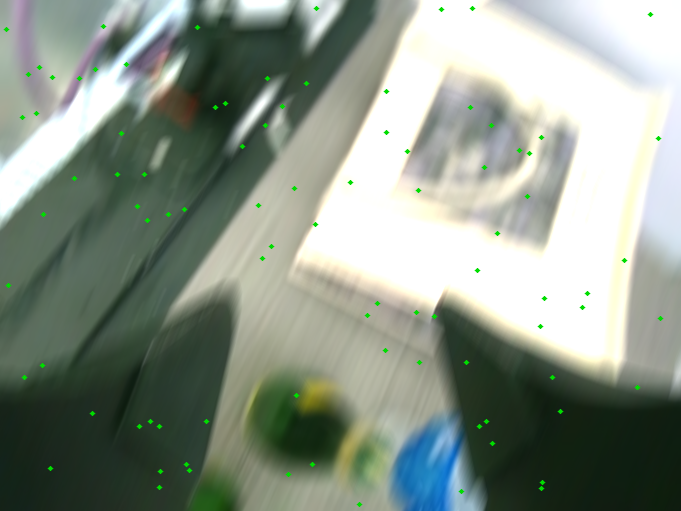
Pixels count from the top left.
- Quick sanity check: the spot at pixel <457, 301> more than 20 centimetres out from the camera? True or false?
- False.
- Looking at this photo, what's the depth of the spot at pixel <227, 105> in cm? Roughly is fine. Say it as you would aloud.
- Thirty-eight centimetres.
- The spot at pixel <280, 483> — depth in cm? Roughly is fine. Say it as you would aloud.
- Thirty-eight centimetres.
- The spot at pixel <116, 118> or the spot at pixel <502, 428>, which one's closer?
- The spot at pixel <502, 428>.
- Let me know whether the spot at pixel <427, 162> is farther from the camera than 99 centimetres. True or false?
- False.
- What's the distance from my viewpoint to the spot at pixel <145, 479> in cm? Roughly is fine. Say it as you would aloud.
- Eight centimetres.
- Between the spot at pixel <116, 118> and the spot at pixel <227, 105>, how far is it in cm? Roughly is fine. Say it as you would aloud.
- Ten centimetres.
